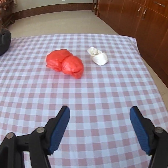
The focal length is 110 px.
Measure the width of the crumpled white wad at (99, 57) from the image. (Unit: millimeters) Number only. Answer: 39
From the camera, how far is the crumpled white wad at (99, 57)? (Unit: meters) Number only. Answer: 0.315
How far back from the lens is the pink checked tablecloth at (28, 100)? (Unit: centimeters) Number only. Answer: 22.1
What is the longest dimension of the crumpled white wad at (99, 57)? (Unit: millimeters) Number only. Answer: 65
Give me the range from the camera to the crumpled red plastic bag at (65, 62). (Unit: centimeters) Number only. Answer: 25.3
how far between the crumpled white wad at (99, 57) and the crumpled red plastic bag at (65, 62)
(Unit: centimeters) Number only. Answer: 10.5
